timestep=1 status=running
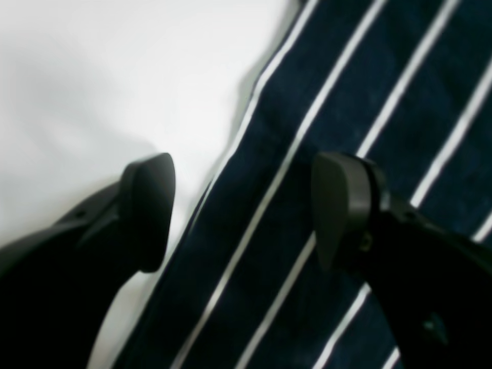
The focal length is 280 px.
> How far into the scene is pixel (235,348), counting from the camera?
Around 12.2 centimeters.
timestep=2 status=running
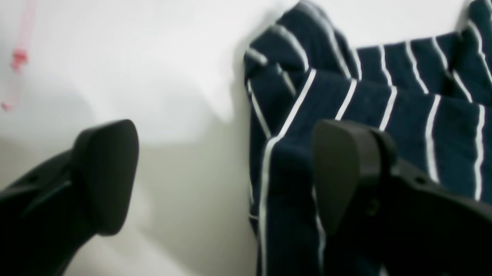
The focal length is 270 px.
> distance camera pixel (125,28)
Around 20.7 centimeters.
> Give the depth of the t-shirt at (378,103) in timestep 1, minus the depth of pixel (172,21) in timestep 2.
-9.2 centimeters.
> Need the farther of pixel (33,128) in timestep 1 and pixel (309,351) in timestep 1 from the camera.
Pixel (33,128) in timestep 1.
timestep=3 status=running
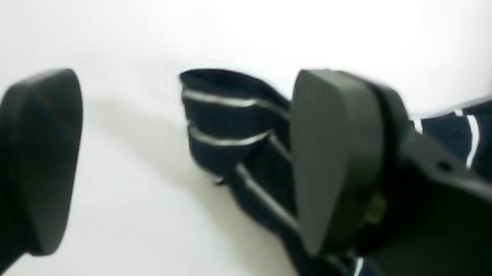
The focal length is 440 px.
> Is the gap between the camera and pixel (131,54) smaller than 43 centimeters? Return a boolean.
True
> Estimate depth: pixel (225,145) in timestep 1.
Around 13.1 centimeters.
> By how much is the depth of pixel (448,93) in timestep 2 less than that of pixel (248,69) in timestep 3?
5.5 centimeters.
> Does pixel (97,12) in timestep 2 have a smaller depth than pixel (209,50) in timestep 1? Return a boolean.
False
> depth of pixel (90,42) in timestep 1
Around 14.8 centimeters.
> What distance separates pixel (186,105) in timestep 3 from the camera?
Around 23.0 centimeters.
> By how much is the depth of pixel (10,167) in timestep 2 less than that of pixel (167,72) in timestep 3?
11.5 centimeters.
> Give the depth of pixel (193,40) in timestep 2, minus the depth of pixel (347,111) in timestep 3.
12.8 centimeters.
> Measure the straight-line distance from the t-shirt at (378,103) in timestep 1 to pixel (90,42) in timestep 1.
Around 14.8 centimeters.
